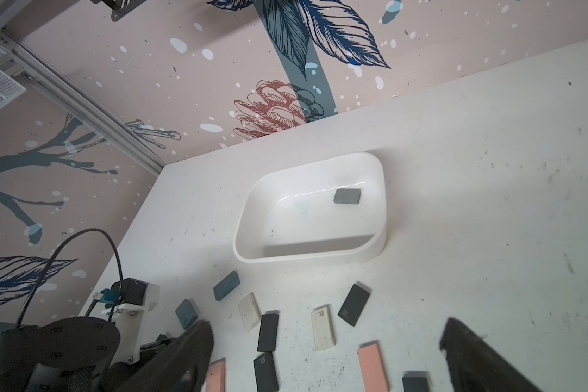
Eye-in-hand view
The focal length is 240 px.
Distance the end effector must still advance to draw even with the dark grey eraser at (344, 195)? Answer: 316 millimeters
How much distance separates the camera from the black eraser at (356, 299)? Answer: 319 millimeters
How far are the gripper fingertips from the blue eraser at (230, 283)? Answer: 367 millimeters
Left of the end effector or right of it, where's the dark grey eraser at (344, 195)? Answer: Right
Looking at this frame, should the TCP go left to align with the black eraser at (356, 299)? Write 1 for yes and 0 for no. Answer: 0
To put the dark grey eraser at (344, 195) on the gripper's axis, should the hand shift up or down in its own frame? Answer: Down
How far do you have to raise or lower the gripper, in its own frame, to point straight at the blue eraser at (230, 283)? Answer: Down 220 millimeters
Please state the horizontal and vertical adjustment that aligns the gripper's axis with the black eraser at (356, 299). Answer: Right 40 millimeters, down 170 millimeters
